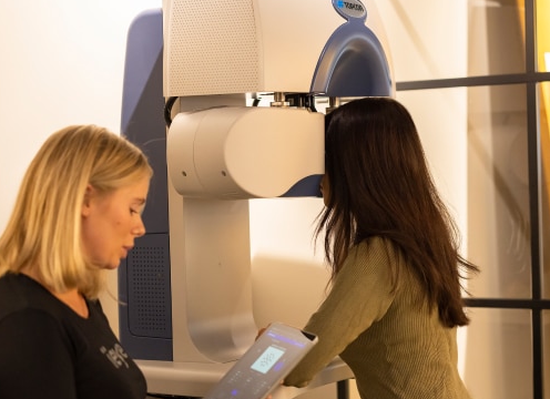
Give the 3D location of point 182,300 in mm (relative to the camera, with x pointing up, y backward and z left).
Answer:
(-240, -2344, 218)

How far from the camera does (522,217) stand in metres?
2.93

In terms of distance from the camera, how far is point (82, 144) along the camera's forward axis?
57.7 inches

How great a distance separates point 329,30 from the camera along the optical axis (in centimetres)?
219

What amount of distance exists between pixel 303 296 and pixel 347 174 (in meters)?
1.21

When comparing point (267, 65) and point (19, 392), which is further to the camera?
point (267, 65)

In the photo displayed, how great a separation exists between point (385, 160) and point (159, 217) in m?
0.69

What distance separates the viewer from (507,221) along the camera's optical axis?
2.96 metres

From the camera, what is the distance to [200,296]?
2327 millimetres

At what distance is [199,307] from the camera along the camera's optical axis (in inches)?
91.8

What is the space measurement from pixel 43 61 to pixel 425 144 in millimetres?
1178

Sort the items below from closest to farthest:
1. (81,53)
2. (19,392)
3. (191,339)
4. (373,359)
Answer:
1. (19,392)
2. (373,359)
3. (191,339)
4. (81,53)

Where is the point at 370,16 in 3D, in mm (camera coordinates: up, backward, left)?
(444, -2392, -232)

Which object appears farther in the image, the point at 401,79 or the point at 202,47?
the point at 401,79

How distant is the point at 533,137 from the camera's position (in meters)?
2.90

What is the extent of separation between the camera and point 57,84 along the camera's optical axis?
2726 millimetres

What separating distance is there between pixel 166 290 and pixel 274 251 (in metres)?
0.83

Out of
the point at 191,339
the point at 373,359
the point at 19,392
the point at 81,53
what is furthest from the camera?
the point at 81,53

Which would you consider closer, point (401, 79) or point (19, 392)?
point (19, 392)

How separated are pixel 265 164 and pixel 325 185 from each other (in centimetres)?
15

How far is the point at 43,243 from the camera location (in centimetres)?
140

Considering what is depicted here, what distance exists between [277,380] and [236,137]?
0.54 metres

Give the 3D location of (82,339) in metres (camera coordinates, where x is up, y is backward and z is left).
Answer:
(-0.20, -1.41, 0.27)
